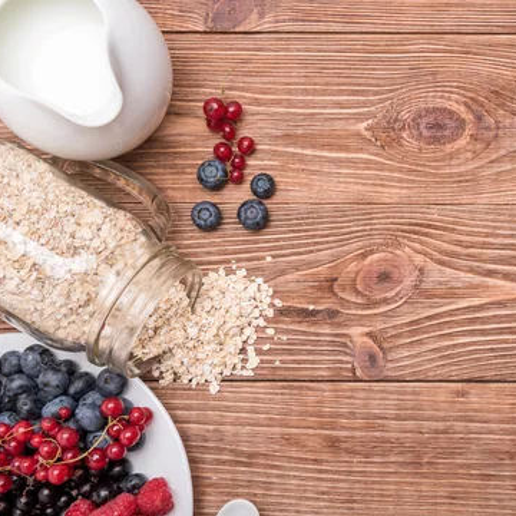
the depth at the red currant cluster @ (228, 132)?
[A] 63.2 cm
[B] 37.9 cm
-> A
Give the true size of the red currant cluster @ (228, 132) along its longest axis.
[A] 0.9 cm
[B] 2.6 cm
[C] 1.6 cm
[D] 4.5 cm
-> D
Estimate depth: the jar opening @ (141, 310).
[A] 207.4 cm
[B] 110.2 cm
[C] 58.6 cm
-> C
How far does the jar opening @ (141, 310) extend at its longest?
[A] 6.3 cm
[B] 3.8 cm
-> A
